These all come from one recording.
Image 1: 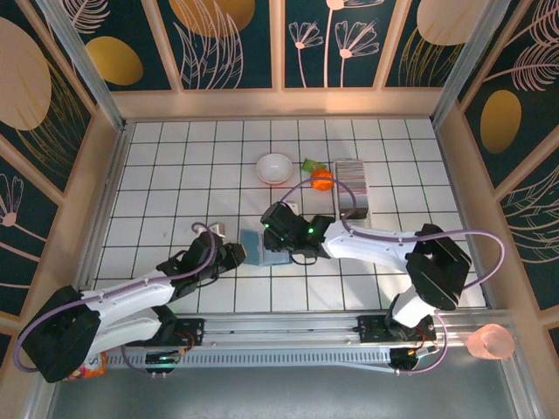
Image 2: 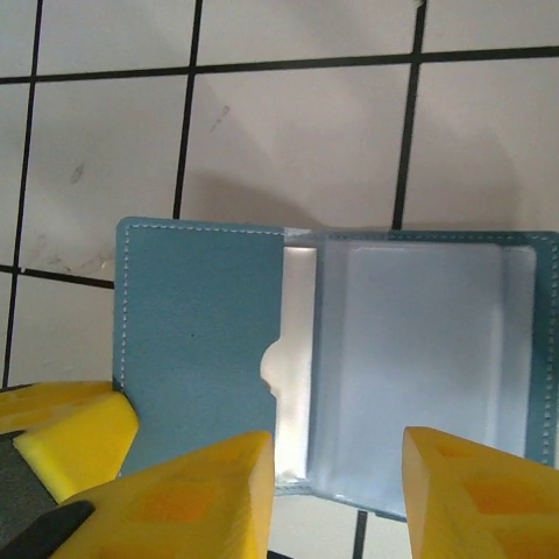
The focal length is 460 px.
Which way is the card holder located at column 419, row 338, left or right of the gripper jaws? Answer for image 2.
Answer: Right.
